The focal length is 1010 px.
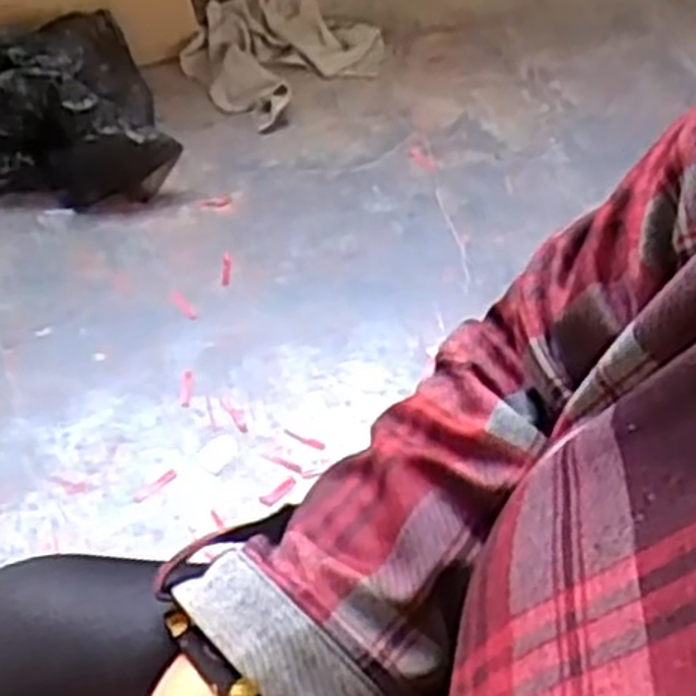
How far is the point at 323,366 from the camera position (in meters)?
1.128

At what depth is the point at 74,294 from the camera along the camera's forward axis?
1.193 m

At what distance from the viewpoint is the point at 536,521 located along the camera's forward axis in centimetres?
27.0

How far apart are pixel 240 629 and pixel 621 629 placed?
15.5cm

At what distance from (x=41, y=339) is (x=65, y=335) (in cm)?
2.7

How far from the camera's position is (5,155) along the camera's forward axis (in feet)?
4.276

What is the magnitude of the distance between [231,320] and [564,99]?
0.671 metres

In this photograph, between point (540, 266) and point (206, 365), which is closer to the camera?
point (540, 266)

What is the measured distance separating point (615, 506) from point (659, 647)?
4.0 centimetres

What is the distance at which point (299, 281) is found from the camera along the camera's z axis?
123.9cm

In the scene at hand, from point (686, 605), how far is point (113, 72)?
129.4 centimetres

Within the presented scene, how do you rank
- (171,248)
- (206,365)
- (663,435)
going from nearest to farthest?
(663,435) < (206,365) < (171,248)

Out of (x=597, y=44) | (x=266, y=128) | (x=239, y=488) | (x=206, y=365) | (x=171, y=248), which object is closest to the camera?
(x=239, y=488)

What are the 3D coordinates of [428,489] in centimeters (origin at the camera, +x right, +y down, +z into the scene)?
(2.9, 5.1, 36.6)

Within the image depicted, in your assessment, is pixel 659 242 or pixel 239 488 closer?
pixel 659 242

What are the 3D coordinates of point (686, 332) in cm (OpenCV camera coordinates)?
(8.6, -0.4, 26.1)

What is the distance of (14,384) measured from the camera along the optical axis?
1.095m

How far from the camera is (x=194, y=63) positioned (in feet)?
5.080

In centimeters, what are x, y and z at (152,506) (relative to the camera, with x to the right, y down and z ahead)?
(-19.2, 15.5, 98.3)

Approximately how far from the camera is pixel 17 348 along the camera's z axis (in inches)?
44.69

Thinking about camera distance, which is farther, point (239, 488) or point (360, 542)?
point (239, 488)

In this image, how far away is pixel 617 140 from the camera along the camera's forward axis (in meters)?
1.471

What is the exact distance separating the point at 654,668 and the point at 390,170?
48.19 inches
